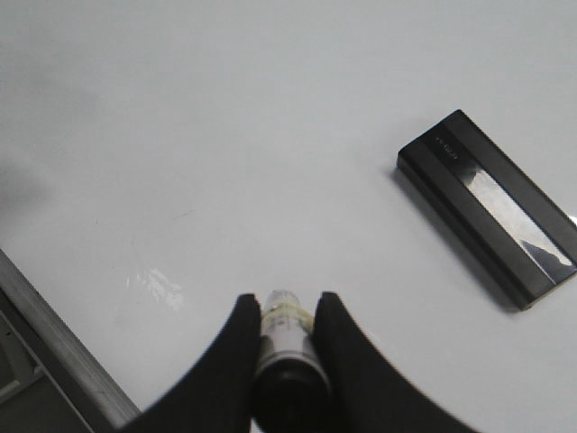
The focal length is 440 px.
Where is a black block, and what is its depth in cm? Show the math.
Location: (491, 217)
Edges: (433, 127), (557, 285)
Size in pixels = sqrt((557 - 433)^2 + (285 - 127)^2) = 201 px
Actual size ≈ 12.0 cm
Distance from the camera = focal length * actual size / size in pixels = 440 * 12.0 / 201 = 26.3 cm
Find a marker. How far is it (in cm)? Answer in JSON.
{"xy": [287, 329], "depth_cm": 10.0}
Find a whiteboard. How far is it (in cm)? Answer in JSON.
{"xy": [226, 135], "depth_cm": 37.1}
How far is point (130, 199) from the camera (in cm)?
37.4
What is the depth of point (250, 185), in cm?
35.0
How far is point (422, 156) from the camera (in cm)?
29.2
